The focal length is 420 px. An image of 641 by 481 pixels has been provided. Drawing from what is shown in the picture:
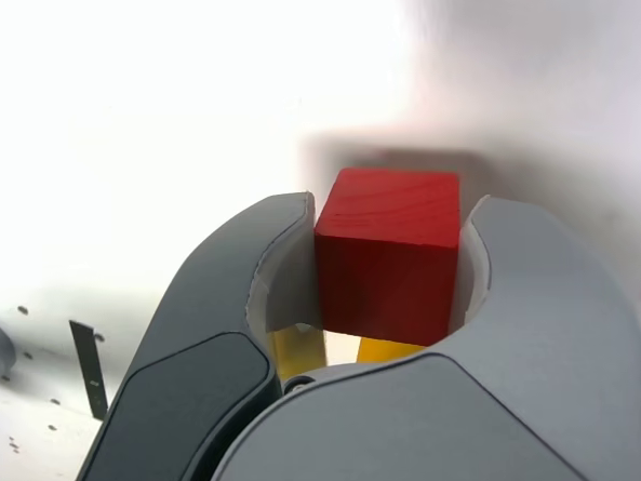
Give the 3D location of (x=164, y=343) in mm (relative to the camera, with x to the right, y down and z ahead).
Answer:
(-28, 18, 76)

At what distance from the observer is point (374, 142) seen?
0.576 ft

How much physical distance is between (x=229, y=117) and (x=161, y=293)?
0.135 metres

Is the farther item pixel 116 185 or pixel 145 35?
pixel 116 185

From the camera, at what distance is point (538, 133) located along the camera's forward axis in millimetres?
158

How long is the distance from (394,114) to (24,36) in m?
0.168

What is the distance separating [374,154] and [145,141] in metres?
0.111

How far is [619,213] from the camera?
0.168 metres

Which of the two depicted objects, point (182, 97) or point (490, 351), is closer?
point (490, 351)

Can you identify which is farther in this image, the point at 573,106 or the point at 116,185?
the point at 116,185

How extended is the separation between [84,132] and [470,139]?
0.183m

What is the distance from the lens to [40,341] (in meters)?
0.341

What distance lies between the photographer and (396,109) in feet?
0.543

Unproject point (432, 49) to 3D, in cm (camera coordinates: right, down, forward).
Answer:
(4.0, -6.9, 15.0)

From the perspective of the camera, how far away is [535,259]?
8.0 cm

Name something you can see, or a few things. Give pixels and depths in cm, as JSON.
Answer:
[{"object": "red cube", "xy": [390, 251], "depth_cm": 11.3}]

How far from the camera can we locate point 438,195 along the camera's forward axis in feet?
0.425

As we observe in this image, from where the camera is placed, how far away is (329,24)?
15.3cm
